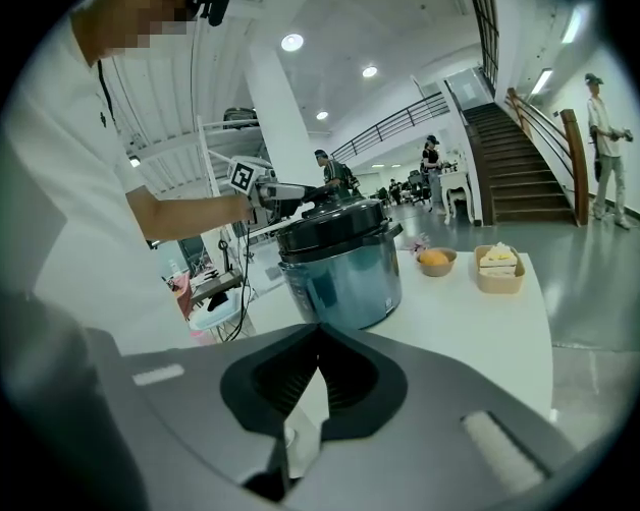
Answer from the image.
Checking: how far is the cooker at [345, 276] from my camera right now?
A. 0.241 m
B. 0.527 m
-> A.
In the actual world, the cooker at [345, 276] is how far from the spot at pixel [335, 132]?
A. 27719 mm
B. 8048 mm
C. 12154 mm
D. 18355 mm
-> B.
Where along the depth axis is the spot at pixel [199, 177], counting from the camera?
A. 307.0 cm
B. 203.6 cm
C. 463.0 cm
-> A.
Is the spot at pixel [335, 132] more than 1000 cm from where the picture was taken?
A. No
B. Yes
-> A.
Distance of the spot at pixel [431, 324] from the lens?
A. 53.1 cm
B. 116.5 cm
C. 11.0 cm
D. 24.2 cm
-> D.
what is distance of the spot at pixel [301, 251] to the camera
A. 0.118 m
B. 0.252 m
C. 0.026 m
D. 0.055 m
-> B.
